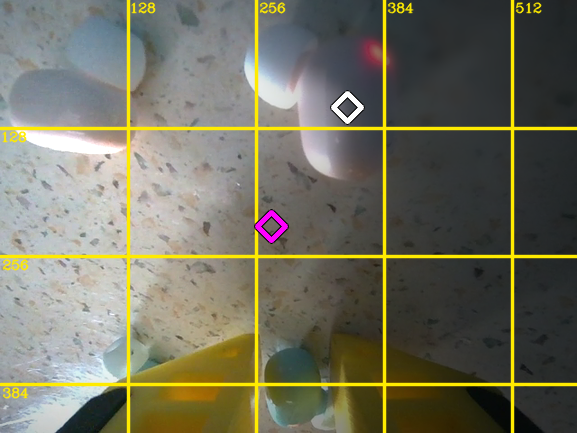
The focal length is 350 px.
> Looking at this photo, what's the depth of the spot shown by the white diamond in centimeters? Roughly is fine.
5cm.
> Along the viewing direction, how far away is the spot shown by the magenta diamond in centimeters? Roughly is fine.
8cm.
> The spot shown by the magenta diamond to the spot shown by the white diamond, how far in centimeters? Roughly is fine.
3cm.
